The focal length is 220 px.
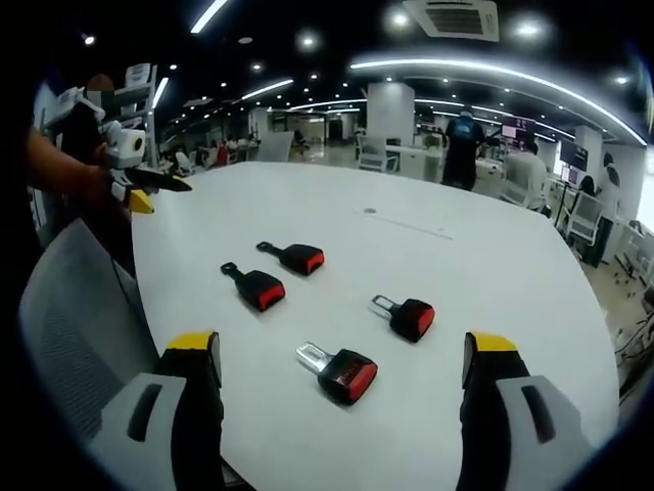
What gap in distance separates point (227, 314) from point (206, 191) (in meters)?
0.915

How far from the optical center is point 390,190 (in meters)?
0.925

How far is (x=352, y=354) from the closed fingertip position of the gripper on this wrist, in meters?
0.100

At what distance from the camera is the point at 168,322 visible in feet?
0.821

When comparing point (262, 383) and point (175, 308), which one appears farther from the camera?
point (175, 308)

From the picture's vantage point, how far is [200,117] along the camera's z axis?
4482 mm

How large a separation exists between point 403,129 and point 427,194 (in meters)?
4.469

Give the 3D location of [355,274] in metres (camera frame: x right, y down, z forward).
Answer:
(0.038, 0.054, 0.382)

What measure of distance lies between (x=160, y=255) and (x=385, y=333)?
538 millimetres

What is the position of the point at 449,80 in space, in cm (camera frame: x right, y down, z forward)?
(250.3, -354.4, 318.4)

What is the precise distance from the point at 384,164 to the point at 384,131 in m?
2.221

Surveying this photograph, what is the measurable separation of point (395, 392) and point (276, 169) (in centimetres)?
147.5

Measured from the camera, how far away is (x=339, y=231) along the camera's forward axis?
54.2 centimetres

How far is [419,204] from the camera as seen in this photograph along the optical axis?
0.770 metres

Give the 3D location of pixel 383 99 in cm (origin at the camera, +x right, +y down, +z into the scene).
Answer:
(119.0, -342.1, 423.1)

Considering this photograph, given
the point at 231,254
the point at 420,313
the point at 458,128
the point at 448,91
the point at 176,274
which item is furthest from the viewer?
the point at 448,91

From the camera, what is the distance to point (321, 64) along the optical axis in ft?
12.082

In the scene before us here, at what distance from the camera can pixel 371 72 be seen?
378.0 centimetres

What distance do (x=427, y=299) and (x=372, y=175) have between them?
102.0 cm

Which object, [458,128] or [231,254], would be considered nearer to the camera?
[231,254]

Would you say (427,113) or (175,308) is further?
(427,113)

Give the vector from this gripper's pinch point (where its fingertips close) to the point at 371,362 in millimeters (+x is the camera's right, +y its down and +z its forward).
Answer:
(35, 62, 74)

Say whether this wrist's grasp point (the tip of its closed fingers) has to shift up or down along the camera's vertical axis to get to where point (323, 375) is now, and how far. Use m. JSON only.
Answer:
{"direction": "down", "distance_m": 0.070}

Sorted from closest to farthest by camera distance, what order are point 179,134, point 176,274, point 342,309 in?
point 342,309, point 176,274, point 179,134

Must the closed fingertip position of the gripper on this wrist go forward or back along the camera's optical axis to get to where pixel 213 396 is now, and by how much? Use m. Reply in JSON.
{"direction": "back", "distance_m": 0.069}

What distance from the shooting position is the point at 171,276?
1.161 feet

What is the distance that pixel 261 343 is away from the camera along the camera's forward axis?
9.69 inches
